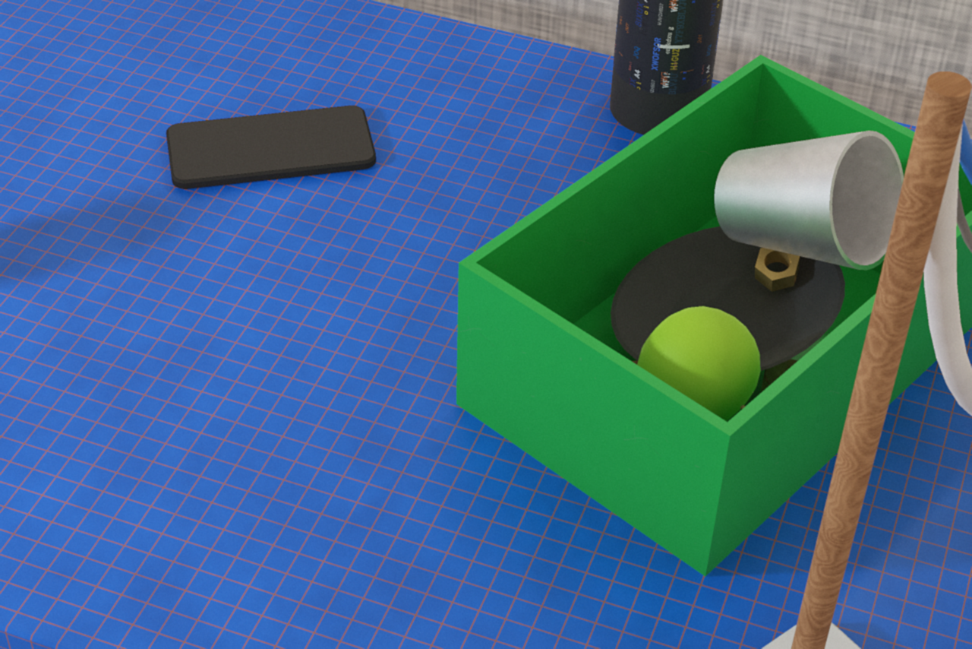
The phone at pixel (269, 147) lies at roughly 1286 mm from the camera.
In camera coordinates, the cup at pixel (800, 197) has a depth of 1050 mm.
The camera depth at the nut at pixel (775, 277) is 1111 mm.
